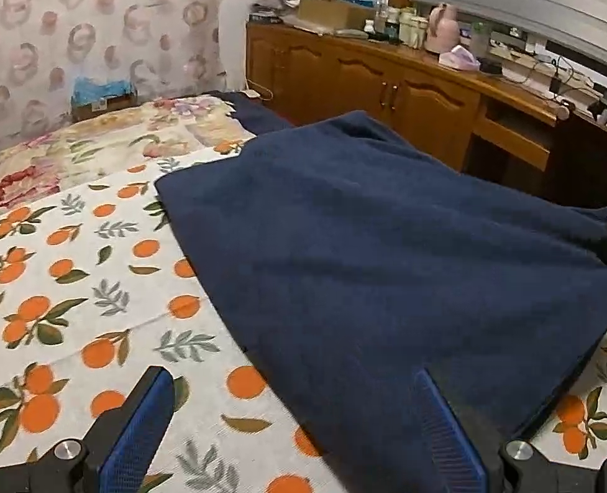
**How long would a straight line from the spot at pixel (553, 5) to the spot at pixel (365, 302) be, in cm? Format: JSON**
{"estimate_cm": 164.1}

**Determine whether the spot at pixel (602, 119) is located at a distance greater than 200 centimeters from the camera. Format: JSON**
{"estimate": false}

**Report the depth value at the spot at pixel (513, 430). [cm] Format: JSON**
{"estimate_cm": 15.5}

